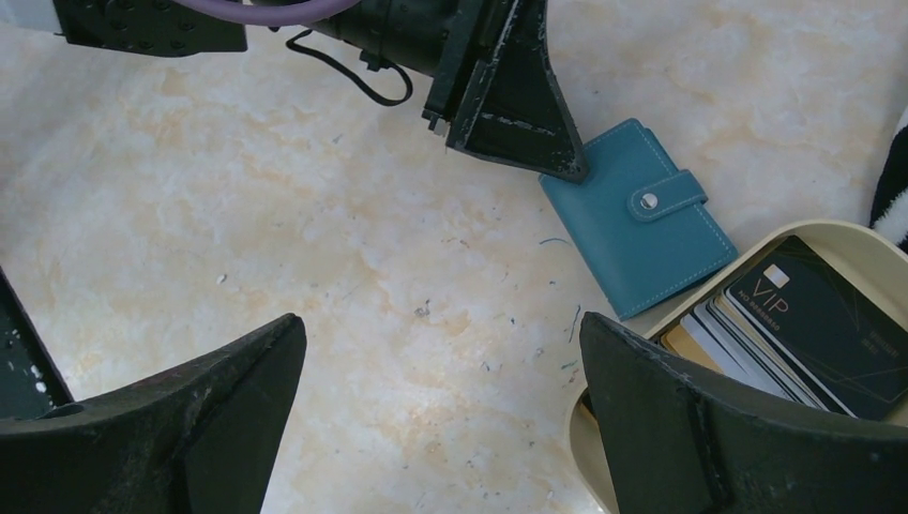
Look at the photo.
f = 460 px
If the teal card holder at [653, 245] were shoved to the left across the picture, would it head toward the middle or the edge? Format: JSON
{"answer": "the middle"}
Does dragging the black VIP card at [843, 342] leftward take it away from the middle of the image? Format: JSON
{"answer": "no"}
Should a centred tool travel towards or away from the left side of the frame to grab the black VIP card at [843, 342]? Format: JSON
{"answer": "away from"}
